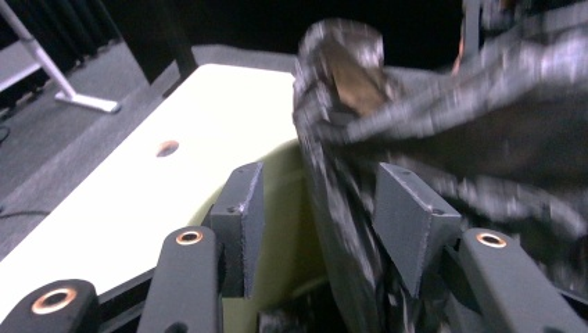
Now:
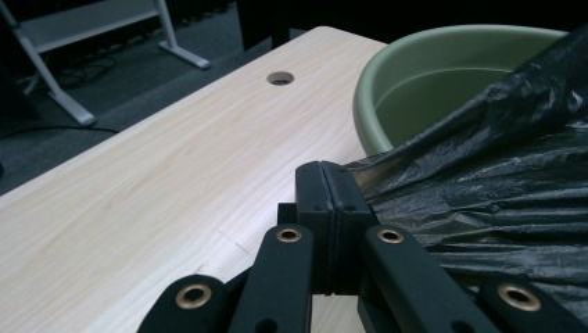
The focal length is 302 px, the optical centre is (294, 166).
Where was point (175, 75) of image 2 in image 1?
[83, 128]
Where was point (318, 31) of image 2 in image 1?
[202, 72]
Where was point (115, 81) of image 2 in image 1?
[14, 152]
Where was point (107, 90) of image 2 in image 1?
[6, 167]
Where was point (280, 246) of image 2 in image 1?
on the gripper
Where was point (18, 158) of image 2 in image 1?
out of view
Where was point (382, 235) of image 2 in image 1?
on the gripper
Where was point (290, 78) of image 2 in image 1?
[175, 145]
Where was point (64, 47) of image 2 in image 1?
out of view
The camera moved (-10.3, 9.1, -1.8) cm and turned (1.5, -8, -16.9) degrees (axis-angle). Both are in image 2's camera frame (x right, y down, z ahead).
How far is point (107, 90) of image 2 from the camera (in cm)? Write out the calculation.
Same point in image 1: (6, 167)
Lens distortion: small
Corrected for the turn = (6, 167) rotated by (-1.5, 8, 16.9) degrees = (87, 105)
Shift in x = 87 − 107 = -20 px
Pixels from centre = 87 − 294 = -207 px
Depth = (focal length × move right − pixels from centre × move ahead) ÷ shift = (302 × (-10.3) − (-207) × (-1.8)) ÷ (-20) = (-3110.6 − 372.6) ÷ (-20) = -3483.2 ÷ (-20) = 174.2 cm
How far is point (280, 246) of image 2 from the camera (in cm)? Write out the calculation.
Same point in image 1: it moves with the camera, so can't triangulate
Depth ≈ 6.8 cm
